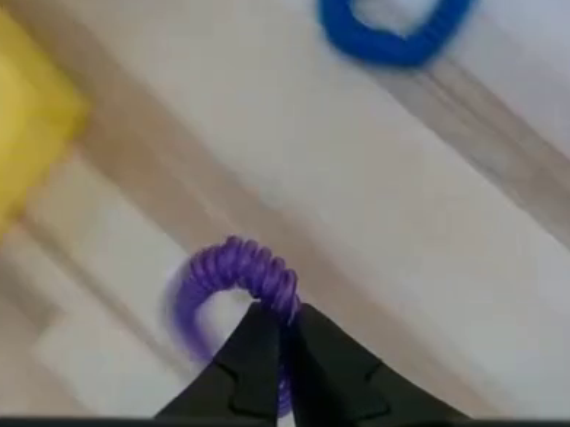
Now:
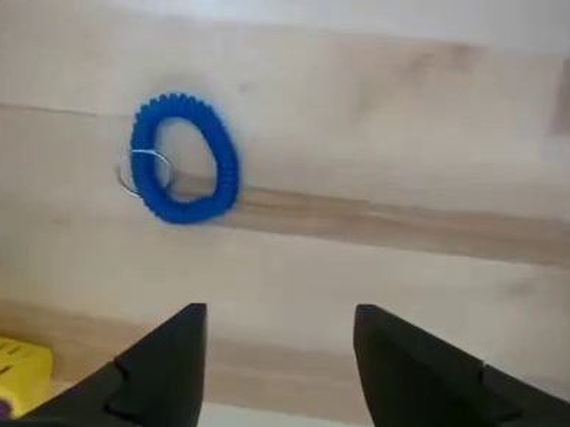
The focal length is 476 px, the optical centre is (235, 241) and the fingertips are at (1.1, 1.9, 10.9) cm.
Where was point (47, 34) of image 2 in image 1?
out of view
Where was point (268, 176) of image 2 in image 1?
[486, 63]
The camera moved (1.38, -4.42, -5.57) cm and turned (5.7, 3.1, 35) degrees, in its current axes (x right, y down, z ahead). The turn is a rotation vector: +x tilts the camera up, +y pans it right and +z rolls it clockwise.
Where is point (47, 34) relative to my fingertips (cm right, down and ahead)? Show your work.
Same point in image 1: out of view, so can't triangulate
Estimated depth ~ 20.3 cm
Right of the camera = (x - centre x) * depth / focal length = (47 - 235) * 20.3 / 476 = -8.0 cm
Down from the camera = (y - centre y) * depth / focal length = (34 - 241) * 20.3 / 476 = -8.8 cm
From the fingertips = (right, down, depth) - fingertips = (-8.0, -8.8, 20.3) - (1.1, 1.9, 10.9) = (-9.1, -10.7, 9.4) cm
Would closing now pinch that exact spot? no
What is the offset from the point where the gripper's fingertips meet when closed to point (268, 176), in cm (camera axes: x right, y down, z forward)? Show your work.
Same point in image 1: (486, 63)
Lens distortion: small
With the camera's turn undone = (486, 63) rotated by (-5.7, -3.1, -35) degrees = (322, 19)
Parallax in y = 19 - 176 = -157 px
Pixels from centre = 19 - 241 = -222 px
Depth = (focal length * move down - pixels from centre * move ahead) / parallax = (476 * (-4.42) - (-222) * (-5.57)) / (-157) = (-2103.92 - 1236.54) / (-157) = -3340.46 / (-157) = 21.3 cm
Right of the camera = (x - centre x) * depth / focal length = (268 - 235) * 21.3 / 476 = 1.5 cm
Down from the camera = (y - centre y) * depth / focal length = (176 - 241) * 21.3 / 476 = -2.9 cm
From the fingertips = (right, down, depth) - fingertips = (1.5, -2.9, 21.3) - (1.1, 1.9, 10.9) = (0.4, -4.8, 10.4) cm
Would closing now pinch that exact spot? no
